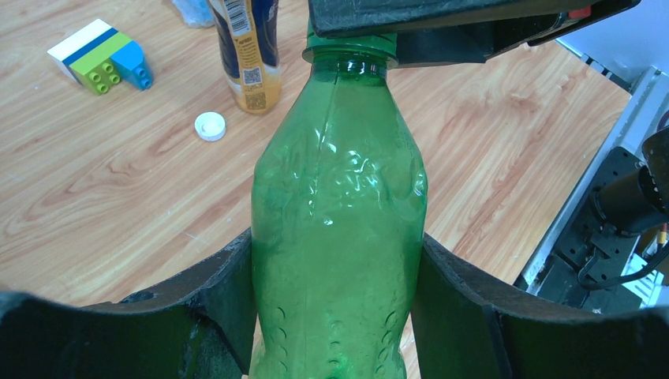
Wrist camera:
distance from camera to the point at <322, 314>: 10 cm.
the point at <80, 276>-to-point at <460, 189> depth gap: 10 cm.
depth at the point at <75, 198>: 32 cm.
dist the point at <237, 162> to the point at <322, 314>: 29 cm.
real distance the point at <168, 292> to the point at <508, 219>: 38 cm.
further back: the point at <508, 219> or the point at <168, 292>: The point at <508, 219>.
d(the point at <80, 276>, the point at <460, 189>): 38 cm.
